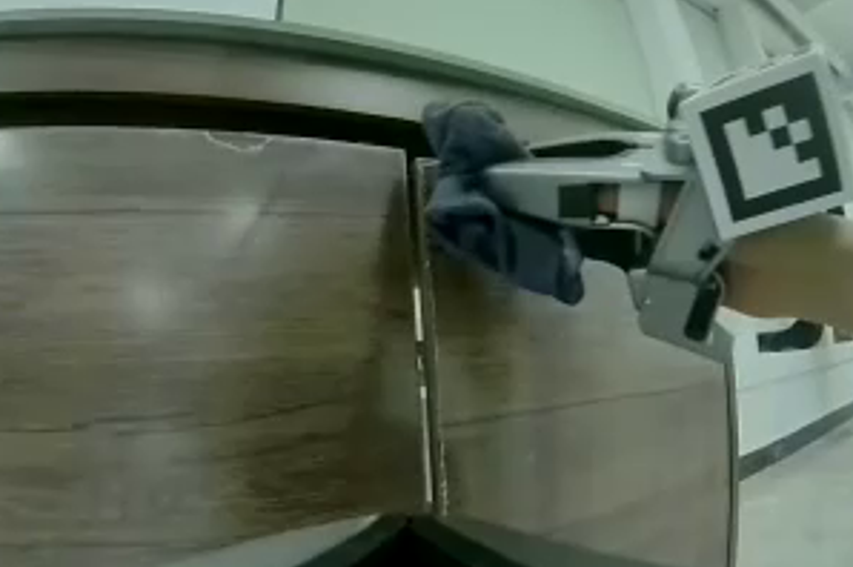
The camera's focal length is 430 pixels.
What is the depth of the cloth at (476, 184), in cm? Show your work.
True span: about 13.5 cm
Edges: (432, 103), (533, 289)
Apparent span = sqrt((533 - 432)^2 + (289 - 103)^2) = 212 px
Depth = focal length * true span / apparent span = 430 * 13.5 / 212 = 27.4 cm
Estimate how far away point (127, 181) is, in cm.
23.9
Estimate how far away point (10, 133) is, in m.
0.21
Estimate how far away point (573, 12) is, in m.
1.46
